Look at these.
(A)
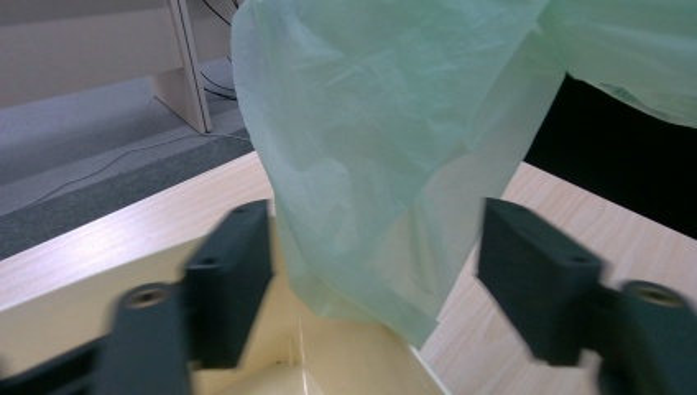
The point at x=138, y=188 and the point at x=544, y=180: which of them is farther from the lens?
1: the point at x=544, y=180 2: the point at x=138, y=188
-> 2
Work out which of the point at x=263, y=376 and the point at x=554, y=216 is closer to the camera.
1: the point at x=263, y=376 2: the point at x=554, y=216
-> 1
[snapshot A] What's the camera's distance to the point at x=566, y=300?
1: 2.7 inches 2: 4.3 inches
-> 1
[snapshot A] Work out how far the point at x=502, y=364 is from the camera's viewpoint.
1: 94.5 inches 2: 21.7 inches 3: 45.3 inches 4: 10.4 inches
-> 4
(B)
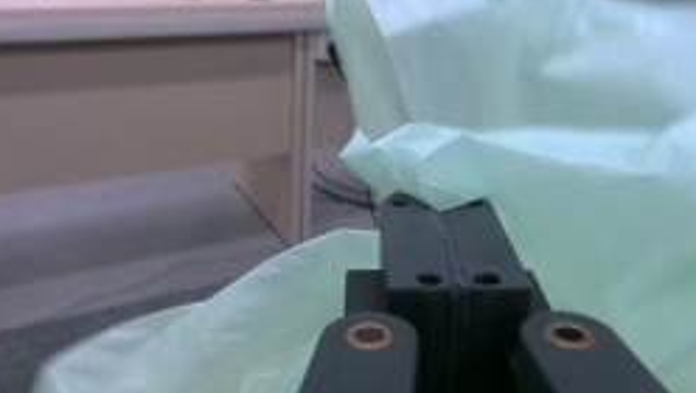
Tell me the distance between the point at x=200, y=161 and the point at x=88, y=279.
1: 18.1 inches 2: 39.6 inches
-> 1
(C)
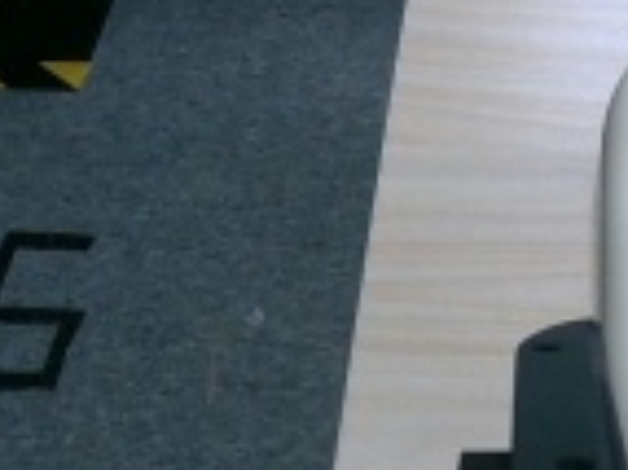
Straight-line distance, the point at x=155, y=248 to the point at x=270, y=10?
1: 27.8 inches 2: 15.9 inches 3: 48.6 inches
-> 2
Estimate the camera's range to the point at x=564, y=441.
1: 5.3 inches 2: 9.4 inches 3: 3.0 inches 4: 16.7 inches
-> 3
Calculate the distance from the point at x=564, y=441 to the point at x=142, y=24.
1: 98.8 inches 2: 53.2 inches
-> 2
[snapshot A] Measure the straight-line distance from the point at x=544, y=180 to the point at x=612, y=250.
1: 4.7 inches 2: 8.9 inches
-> 1
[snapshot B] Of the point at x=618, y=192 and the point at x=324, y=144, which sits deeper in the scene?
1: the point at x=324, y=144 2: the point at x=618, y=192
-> 1
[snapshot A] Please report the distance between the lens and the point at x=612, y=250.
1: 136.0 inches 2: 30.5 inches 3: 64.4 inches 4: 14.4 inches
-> 4
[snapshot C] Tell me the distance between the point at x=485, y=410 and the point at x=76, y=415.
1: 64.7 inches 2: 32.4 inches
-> 2
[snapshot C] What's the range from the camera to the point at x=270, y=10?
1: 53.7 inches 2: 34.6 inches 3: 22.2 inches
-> 1
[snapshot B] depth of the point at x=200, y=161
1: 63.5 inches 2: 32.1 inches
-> 1
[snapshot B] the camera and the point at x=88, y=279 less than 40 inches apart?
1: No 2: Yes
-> 1
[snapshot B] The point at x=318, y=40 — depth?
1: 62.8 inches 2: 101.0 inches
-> 1
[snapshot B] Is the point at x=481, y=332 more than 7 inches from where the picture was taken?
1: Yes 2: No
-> 2
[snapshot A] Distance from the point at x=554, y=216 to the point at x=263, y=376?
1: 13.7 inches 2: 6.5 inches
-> 1
